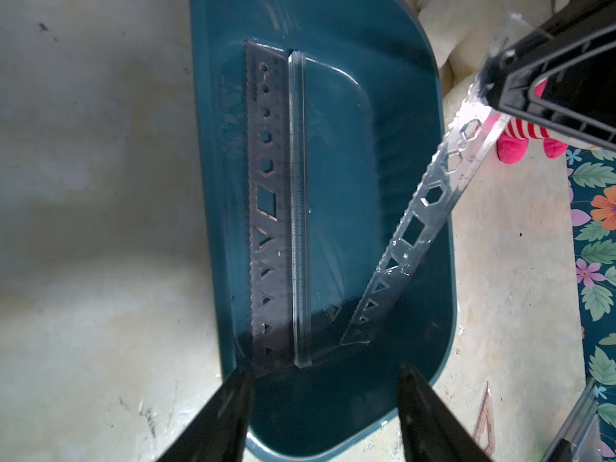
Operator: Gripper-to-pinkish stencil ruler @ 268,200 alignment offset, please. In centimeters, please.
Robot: left: 4.1 and up: 2.7
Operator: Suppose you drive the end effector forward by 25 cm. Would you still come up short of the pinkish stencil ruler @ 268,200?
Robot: nope
